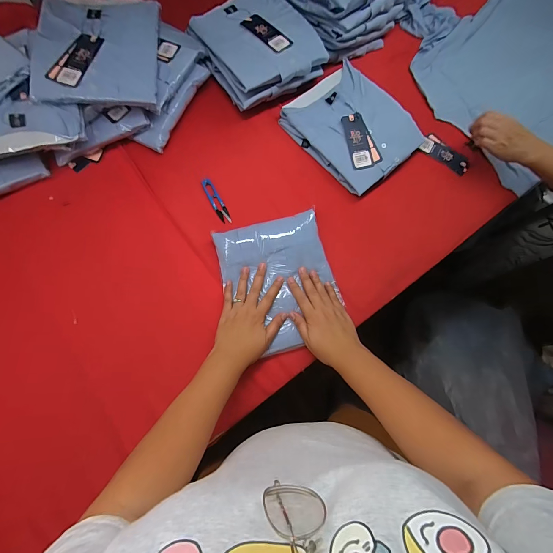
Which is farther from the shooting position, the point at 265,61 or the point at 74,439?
the point at 265,61

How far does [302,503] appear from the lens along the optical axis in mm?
236

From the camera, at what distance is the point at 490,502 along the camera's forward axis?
0.891 ft

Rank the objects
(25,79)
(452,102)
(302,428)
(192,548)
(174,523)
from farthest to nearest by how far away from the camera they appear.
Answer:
(452,102)
(25,79)
(302,428)
(174,523)
(192,548)

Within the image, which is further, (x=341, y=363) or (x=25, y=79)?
(x=25, y=79)

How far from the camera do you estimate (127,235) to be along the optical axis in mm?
622

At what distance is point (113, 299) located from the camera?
0.585 meters

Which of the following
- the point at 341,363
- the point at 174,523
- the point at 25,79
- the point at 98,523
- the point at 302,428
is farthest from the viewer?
the point at 25,79

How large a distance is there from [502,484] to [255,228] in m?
0.490

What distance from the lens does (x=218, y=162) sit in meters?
0.644

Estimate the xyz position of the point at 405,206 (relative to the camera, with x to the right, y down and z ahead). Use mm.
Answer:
(281, -154, 653)

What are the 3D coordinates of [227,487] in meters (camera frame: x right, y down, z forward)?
(-0.041, 0.178, 0.252)

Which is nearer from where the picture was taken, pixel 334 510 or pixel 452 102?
pixel 334 510

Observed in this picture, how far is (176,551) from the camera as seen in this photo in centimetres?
19.7

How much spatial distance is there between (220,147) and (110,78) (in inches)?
8.81

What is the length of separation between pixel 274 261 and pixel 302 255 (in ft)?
0.183

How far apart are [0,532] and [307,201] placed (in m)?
0.771

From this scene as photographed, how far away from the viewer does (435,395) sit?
3.140ft

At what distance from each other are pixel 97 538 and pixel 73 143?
0.613m

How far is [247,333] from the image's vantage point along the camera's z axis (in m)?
0.514

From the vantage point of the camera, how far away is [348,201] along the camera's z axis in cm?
64.0

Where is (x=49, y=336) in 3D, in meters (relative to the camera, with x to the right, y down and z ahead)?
(-0.418, 0.111, 0.550)

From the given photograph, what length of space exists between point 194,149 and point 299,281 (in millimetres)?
364
